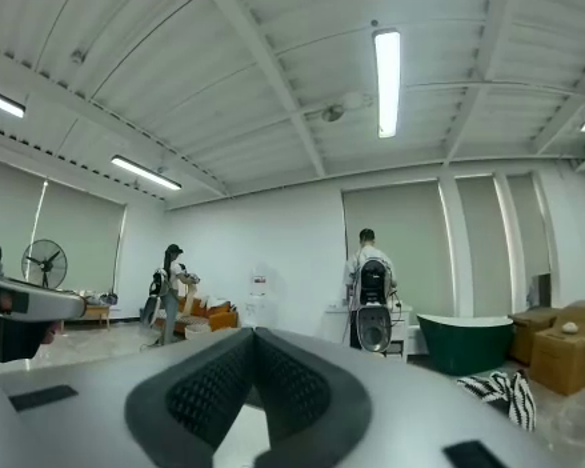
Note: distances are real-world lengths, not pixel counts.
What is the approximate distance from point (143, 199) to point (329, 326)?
4510 millimetres

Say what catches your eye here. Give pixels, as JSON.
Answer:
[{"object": "dark green tub", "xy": [471, 342]}]

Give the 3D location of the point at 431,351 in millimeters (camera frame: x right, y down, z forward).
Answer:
(1651, 1337, 1972)

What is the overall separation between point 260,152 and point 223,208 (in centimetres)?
158.0

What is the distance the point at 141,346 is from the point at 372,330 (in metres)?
2.985

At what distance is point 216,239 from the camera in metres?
3.706

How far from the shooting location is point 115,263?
10.274ft

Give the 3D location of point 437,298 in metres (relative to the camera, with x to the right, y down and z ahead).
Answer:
(2.037, 0.871, 2.496)

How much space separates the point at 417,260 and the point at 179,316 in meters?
3.856

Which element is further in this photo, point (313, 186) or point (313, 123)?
point (313, 186)

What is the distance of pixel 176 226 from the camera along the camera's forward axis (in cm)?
413.9

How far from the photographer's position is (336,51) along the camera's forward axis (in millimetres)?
1308

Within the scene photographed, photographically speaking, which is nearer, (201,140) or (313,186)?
(201,140)

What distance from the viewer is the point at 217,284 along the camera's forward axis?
3471 millimetres

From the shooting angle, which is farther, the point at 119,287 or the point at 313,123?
the point at 119,287

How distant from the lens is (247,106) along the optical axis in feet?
6.120

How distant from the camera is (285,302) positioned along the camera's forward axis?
3037 millimetres

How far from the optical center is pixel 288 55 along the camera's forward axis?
1.331 metres
